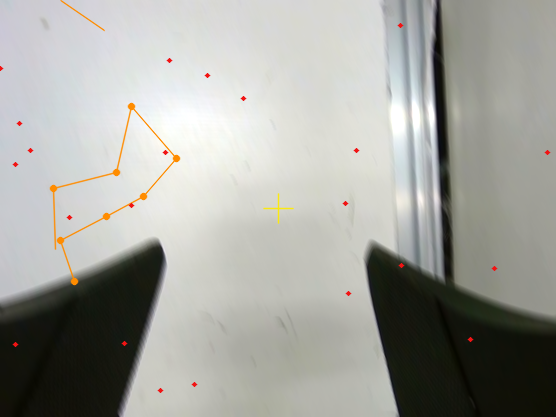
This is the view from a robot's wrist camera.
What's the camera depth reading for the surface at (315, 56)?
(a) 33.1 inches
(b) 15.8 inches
(b) 15.8 inches
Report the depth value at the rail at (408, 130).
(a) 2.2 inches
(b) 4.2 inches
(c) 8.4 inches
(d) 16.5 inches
(d) 16.5 inches
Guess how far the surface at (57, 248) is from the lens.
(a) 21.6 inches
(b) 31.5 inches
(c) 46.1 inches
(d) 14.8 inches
(d) 14.8 inches
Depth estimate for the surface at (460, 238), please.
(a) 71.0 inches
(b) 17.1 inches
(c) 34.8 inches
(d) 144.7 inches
(b) 17.1 inches
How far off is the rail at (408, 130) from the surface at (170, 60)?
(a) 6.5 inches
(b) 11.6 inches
(b) 11.6 inches
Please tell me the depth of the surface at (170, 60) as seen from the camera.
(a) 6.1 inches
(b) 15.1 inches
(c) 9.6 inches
(b) 15.1 inches
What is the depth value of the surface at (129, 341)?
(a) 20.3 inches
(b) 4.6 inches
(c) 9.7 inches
(b) 4.6 inches
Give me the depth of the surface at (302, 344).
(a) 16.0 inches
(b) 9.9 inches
(a) 16.0 inches
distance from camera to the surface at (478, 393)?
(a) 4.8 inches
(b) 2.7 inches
(b) 2.7 inches
